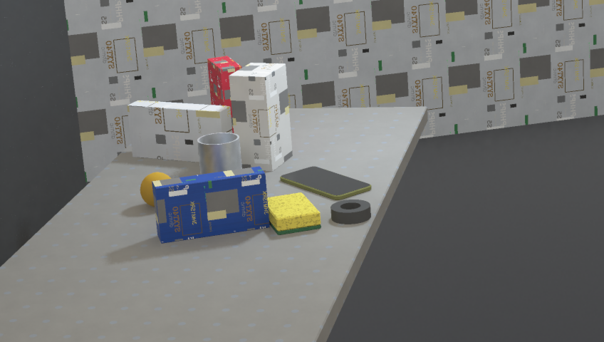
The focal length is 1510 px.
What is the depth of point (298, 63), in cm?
560.4
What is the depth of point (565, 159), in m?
5.408
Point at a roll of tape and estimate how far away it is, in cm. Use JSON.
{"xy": [350, 211], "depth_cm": 231.6}
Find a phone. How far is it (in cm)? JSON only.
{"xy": [325, 183], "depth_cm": 249.3}
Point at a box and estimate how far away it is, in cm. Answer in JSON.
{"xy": [211, 204], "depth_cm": 229.8}
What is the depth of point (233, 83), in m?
2.578
